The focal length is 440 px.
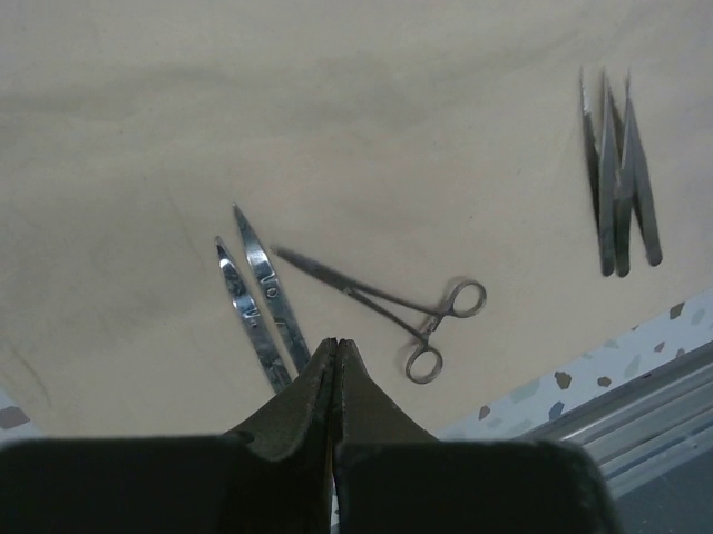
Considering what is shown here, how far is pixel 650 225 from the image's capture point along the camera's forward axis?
27.9 centimetres

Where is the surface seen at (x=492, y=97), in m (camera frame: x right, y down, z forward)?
(0.067, -0.090, 0.224)

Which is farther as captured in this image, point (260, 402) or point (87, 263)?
point (260, 402)

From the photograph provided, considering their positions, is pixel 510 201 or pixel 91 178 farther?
pixel 510 201

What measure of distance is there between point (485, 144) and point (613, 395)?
0.742ft

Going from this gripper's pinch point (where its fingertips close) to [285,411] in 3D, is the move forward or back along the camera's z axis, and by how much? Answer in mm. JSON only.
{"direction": "back", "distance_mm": 64}

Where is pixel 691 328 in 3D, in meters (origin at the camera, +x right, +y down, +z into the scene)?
(0.250, 0.044, 0.327)

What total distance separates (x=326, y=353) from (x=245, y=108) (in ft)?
0.416

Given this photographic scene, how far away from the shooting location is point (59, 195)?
0.610 feet

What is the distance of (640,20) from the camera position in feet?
0.765

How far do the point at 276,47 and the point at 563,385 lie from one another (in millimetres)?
282

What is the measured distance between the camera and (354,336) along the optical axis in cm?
24.7

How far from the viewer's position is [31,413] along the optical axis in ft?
0.697

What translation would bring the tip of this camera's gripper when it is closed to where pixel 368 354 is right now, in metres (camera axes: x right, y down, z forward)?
(0.011, 0.024, 0.105)

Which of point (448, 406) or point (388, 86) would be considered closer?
point (388, 86)

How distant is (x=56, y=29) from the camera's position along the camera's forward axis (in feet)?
0.552

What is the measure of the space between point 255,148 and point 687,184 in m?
0.272

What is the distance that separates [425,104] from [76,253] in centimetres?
17.9

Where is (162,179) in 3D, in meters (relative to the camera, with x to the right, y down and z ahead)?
(-0.091, -0.041, 0.195)

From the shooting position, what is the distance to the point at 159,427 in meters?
0.232

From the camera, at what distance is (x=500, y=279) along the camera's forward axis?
26.2 centimetres

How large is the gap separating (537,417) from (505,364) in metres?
0.062

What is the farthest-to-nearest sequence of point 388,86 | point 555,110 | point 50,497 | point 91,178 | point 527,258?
1. point 527,258
2. point 555,110
3. point 388,86
4. point 91,178
5. point 50,497

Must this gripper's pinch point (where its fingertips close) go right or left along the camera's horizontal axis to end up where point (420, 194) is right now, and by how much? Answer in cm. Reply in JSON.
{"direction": "right", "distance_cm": 3.8}

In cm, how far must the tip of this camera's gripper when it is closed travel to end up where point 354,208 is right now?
9.4

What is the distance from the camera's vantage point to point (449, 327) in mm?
263

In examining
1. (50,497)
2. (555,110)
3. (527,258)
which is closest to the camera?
(50,497)
